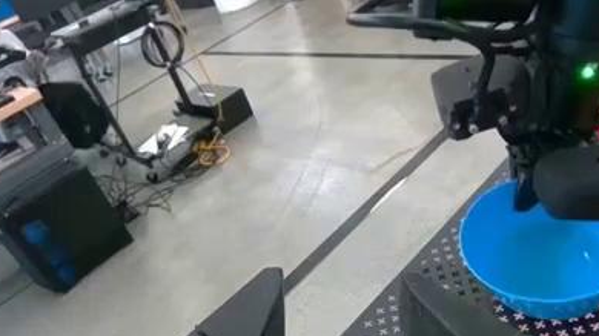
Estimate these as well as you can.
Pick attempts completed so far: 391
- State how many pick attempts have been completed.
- 391 pick attempts
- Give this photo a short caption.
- Robot gripper beside a blue bowl
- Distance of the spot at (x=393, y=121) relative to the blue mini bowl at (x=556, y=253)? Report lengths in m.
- Approximately 2.46 metres
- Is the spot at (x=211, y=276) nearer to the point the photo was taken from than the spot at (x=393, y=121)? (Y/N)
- Y
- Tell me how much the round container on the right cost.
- I can't tell its price from a photo.
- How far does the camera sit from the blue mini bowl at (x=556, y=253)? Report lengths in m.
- Approximately 0.39 metres
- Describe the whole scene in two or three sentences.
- A smooth grey floor with dark lines stretches across an indoor workspace. On the left are a wheeled stand, a dark box-shaped unit and a tangle of cables. On the right, dark robotic equipment with a green light reaches into a blue bowl on a dark surface patterned with small crosses.
